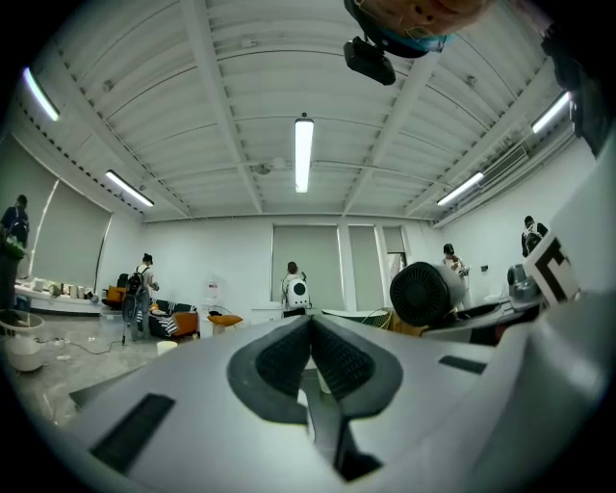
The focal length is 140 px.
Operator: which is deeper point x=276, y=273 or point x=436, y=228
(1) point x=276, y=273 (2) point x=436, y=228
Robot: 2
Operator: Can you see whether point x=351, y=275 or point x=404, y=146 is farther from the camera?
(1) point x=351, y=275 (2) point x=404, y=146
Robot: 1
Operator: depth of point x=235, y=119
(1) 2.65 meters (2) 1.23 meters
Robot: 2
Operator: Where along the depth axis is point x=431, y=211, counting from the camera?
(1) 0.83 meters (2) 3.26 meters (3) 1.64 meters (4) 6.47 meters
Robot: 2
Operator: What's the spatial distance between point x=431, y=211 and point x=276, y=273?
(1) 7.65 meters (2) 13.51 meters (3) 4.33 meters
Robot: 3
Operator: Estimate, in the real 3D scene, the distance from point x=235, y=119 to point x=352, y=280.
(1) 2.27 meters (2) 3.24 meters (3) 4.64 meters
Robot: 2
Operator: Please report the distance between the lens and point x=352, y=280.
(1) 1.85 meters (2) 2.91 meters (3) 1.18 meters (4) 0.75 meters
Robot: 2
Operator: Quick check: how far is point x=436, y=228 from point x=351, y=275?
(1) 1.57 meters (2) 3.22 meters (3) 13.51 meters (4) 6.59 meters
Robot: 2
